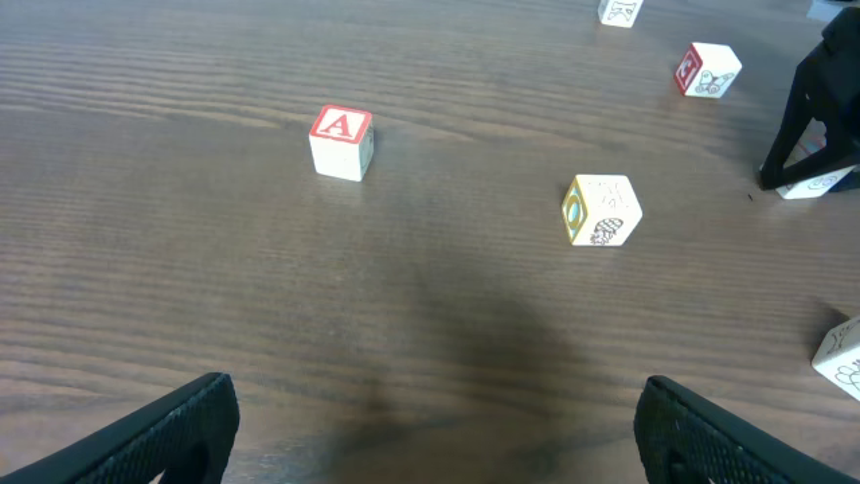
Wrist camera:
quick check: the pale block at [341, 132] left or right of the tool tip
left
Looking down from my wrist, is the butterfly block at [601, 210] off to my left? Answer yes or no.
no
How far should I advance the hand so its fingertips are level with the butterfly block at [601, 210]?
14.4 cm
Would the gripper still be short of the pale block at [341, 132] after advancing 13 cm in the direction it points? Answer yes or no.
yes
